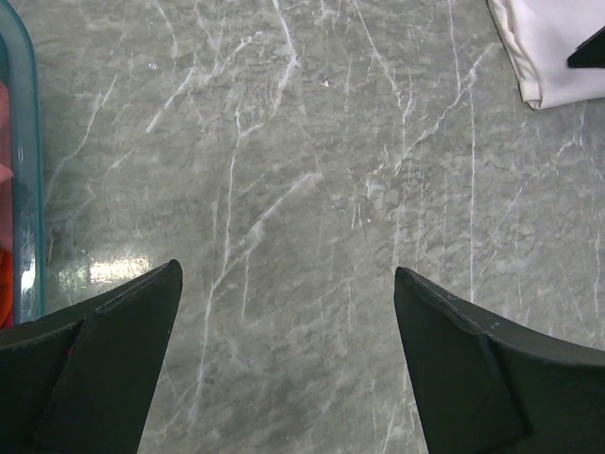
[request] If I'm looking through this camera, how far away is the teal basket near (x=17, y=61)? Round it.
[reply] around 23 cm
[request] Work out how far left or right the teal basket near (x=17, y=61) is from the claw. Round it.
[reply] 17 cm to the left
